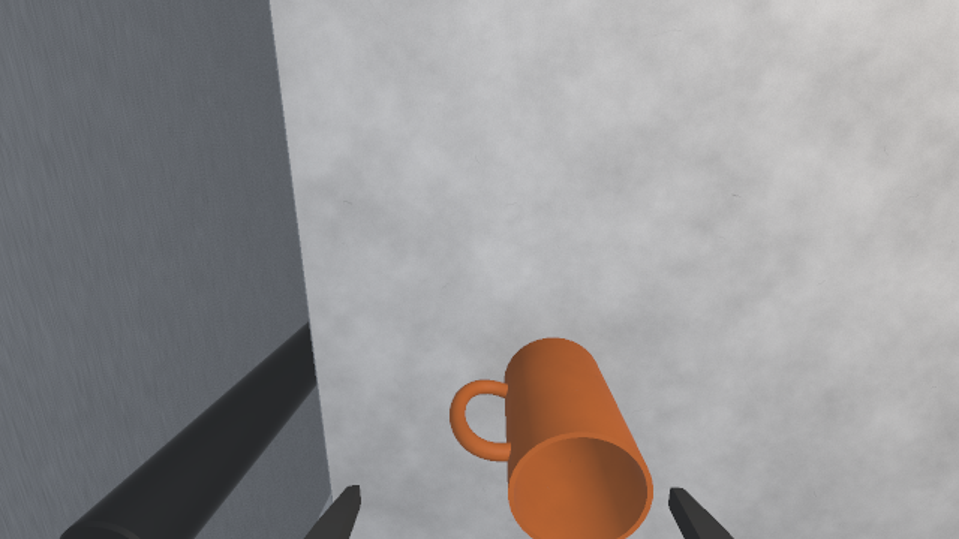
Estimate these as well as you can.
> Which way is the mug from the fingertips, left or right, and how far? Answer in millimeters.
45 mm right or so.
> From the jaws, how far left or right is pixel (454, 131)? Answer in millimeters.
Just about 29 mm left.
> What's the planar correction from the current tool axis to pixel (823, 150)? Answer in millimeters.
Move 213 mm right and 90 mm up to align with pixel (823, 150).
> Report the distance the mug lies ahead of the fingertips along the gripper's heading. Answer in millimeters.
Estimated 141 mm.
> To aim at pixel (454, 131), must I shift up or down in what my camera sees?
Shift up, then it points at pixel (454, 131).
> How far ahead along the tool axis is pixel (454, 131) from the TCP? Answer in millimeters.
204 mm or so.
